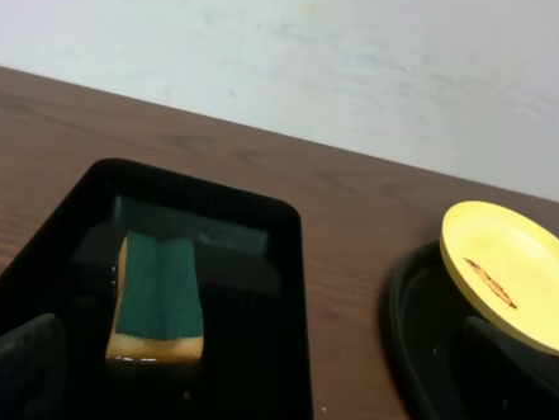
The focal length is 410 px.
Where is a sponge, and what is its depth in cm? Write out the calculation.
Position in the image: (157, 330)
Endpoints: (118, 297), (198, 297)
Size in pixels = 198 - 118 = 80 px
True size ≈ 4.9 cm
Depth = focal length × true size / size in pixels = 410 × 4.9 / 80 = 25.1 cm
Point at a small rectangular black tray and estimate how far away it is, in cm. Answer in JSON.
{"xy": [250, 382], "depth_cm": 26.0}
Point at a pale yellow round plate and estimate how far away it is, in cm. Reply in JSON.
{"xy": [526, 281], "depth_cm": 42.2}
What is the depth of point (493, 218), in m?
0.467
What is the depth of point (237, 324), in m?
0.296
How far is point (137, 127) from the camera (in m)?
0.503
